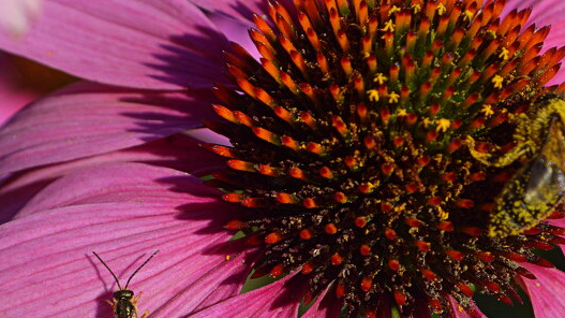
### How far back from the lens is the drooping petal at (60, 278)?
a. 15.4 cm
b. 29.7 cm
a

### How far back from the lens is the bee on flower center at (541, 167)?
a. 4.4 cm
b. 8.2 cm
c. 2.4 cm
d. 15.1 cm
d

### How far back from the lens is the purple petal at (85, 20)?
a. 38.5 cm
b. 57.9 cm
c. 25.6 cm
d. 17.1 cm
d

### How far back from the lens is the flower center cone at (393, 138)?
a. 10.0 cm
b. 44.5 cm
c. 16.4 cm
d. 27.0 cm
c

### How far back from the lens is the point at (142, 317)?
a. 3.1 cm
b. 5.2 cm
c. 9.0 cm
d. 15.4 cm
d

### How far back from the lens is the point at (357, 208)?
a. 26.2 cm
b. 41.9 cm
c. 10.2 cm
d. 16.4 cm
d

### depth from camera for the point at (128, 83)
a. 10.3 cm
b. 27.4 cm
c. 16.8 cm
d. 6.3 cm
c

### What's the depth to the point at (409, 304)?
a. 53.9 cm
b. 16.2 cm
c. 29.6 cm
b

